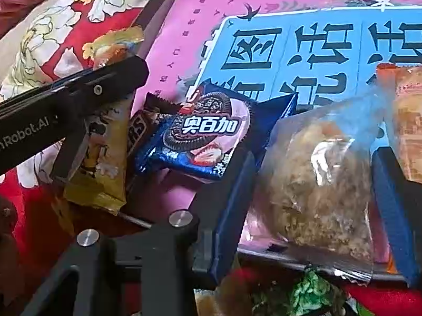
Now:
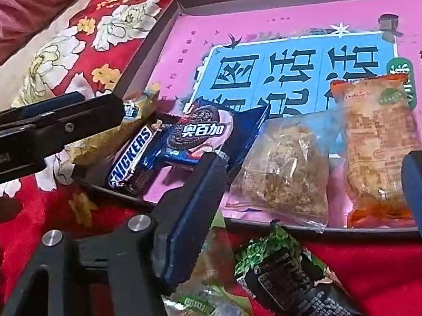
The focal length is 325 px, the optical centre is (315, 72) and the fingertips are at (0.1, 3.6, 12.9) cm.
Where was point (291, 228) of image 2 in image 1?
[331, 274]
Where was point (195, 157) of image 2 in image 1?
[198, 163]
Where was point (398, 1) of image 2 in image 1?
out of view
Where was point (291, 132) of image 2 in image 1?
[325, 128]
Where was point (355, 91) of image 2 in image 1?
[411, 81]
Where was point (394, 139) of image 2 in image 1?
out of view
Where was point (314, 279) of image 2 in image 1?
out of view
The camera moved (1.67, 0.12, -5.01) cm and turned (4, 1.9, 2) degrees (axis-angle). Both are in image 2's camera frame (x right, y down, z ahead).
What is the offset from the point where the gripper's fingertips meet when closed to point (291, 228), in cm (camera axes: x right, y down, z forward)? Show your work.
In image 1: (331, 274)
Lens distortion: too large to triangulate
Depth by eye ≈ 14.0 cm
Right of the camera ≈ -1.2 cm
Down from the camera ≈ 7.3 cm
Offset = (right, down, depth) − fingertips = (-1.2, 7.3, 14.0) − (0.1, 3.6, 12.9) = (-1.3, 3.7, 1.1) cm
If I closed now, would that point be between the fingertips? no
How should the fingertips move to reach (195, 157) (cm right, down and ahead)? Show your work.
In image 1: (198, 163)
Lens distortion: large, but it has little effect on this depth
Without the rotation = (198, 163) rotated by (-4, -1.9, -2) degrees = (187, 194)
Shift in y = 194 − 157 = 37 px
Pixels from centre = 194 − 72 = 122 px
Depth = (focal length × move down − pixels from centre × move ahead) / shift = (325 × 0.12 − 122 × (-5.01)) / 37 = (39 − (-611.22)) / 37 = 650.22 / 37 = 17.6 cm
Right of the camera ≈ -7.0 cm
Down from the camera ≈ 5.0 cm
Offset = (right, down, depth) − fingertips = (-7.0, 5.0, 17.6) − (0.1, 3.6, 12.9) = (-7.1, 1.4, 4.7) cm
If I closed now, would that point be between the fingertips? no
